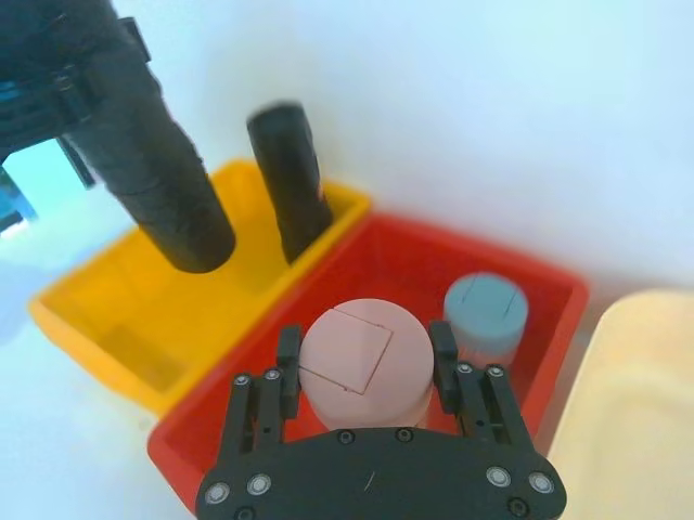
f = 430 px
Prompt: Is the surface at (x=541, y=151) nearer than 600 millimetres to the camera or not?
A: Yes
B: No
Response: A

Prompt: Can you see whether the surface at (x=412, y=311) or the grey-blue jar seen at (x=486, y=308) is farther from the camera?
A: the grey-blue jar seen at (x=486, y=308)
B: the surface at (x=412, y=311)
Response: B

Prompt: Could you estimate how far the surface at (x=98, y=128) is from the camera?
A: 168 millimetres
B: 356 millimetres
C: 79 millimetres
D: 37 millimetres
Response: A

Prompt: How far away does the pale pink jar seen at (x=362, y=363) sit from the point where this was shot?
A: 142 millimetres
B: 33 millimetres
C: 87 millimetres
D: 53 millimetres
Response: A

Prompt: Which is nearer to the camera, would you say: the surface at (x=658, y=85) or the surface at (x=371, y=27)?
A: the surface at (x=371, y=27)
B: the surface at (x=658, y=85)
Response: B

Prompt: With the surface at (x=113, y=178) as zero, what's the depth of the surface at (x=626, y=504)?
A: 40 millimetres
B: 64 millimetres
Response: B

